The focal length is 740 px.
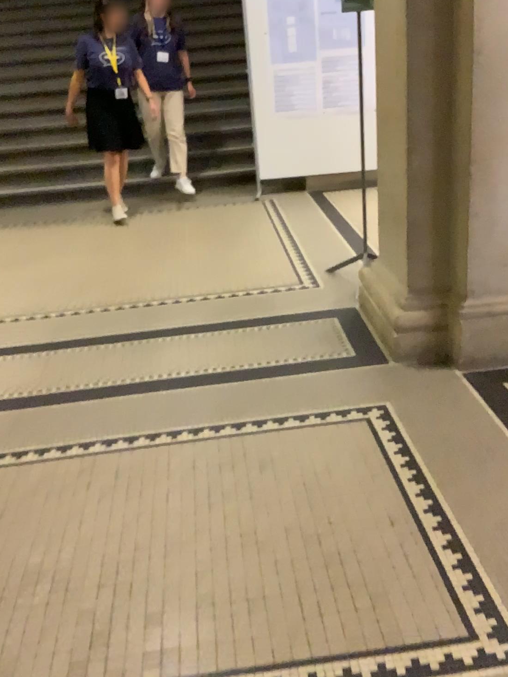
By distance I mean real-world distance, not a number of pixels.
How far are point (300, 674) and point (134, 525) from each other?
0.75m

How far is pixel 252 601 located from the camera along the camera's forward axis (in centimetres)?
197

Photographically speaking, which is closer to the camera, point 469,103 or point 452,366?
point 469,103

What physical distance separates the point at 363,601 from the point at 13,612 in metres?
0.91

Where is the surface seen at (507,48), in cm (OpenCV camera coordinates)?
(92, -105, 263)

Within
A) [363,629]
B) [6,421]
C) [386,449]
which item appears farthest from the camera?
[6,421]

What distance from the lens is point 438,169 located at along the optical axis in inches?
117

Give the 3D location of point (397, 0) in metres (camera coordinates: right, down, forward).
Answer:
(0.58, -1.37, 2.94)

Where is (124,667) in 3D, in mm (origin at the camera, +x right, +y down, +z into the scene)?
(-307, 777, 1811)

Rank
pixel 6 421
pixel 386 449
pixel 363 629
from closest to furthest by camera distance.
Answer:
pixel 363 629, pixel 386 449, pixel 6 421

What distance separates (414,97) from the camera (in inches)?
114

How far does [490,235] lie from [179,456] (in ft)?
4.83

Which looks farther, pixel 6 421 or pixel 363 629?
pixel 6 421

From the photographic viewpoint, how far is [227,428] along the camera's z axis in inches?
111

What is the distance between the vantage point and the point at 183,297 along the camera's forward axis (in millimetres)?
4166

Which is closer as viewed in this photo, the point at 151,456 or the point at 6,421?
the point at 151,456

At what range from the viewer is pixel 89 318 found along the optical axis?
157 inches

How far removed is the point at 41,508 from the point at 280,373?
120 cm

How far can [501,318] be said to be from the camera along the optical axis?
3038mm

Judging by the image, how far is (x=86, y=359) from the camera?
137 inches

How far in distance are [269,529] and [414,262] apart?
4.66ft

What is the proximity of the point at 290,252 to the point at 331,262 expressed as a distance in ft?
1.13

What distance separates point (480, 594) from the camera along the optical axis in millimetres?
1915
